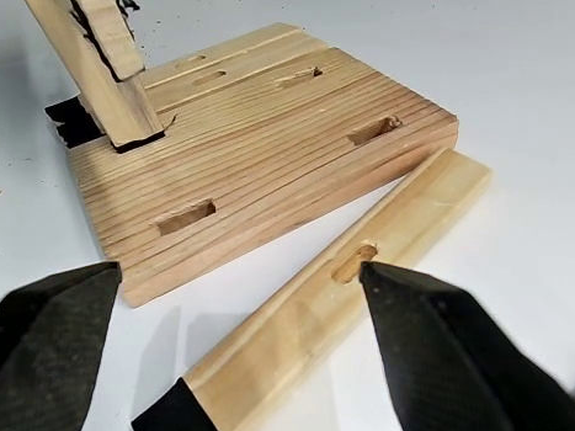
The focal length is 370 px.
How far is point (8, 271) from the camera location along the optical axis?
20.3cm

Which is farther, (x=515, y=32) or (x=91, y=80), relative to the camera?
(x=515, y=32)

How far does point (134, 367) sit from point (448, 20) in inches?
14.38

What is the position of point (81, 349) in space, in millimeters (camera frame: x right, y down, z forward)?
(-43, 28, 73)

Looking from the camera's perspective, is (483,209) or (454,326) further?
(483,209)

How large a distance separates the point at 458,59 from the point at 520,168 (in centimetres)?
12.0

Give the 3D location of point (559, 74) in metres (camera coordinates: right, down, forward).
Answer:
(0.185, -0.095, 0.281)

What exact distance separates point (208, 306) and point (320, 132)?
0.122 metres

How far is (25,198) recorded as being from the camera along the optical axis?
0.242m

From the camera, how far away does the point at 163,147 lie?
23.3 centimetres

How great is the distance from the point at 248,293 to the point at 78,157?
0.478ft

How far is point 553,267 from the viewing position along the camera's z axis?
0.185 metres

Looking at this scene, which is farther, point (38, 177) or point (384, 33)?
point (384, 33)

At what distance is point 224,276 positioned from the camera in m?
0.193

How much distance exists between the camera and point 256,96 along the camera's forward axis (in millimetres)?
263

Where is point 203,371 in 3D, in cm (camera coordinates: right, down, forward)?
(-3.5, 6.4, 14.7)

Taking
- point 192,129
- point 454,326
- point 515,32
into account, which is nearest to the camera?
point 454,326

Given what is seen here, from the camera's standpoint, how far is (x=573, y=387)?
5.88 inches

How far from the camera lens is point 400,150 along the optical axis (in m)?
0.217

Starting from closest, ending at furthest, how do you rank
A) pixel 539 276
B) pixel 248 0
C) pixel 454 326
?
pixel 454 326 < pixel 539 276 < pixel 248 0

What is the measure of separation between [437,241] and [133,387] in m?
0.163

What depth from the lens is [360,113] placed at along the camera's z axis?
239 mm

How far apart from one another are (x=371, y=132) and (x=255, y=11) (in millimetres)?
248
